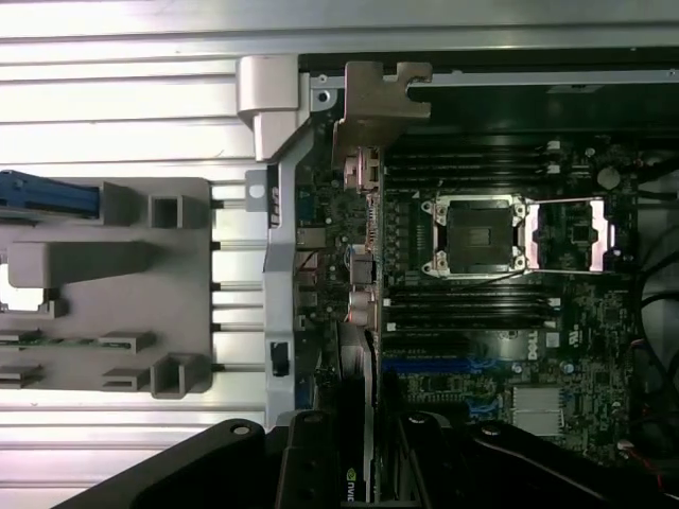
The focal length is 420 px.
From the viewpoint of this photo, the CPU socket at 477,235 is 37 centimetres away.
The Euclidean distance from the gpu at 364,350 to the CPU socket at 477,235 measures 26 centimetres.
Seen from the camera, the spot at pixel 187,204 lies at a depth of 37 centimetres.
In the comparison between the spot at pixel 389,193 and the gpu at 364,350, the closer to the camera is the gpu at 364,350.
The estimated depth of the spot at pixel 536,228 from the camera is 36 centimetres.
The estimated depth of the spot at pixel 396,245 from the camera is 38 centimetres.
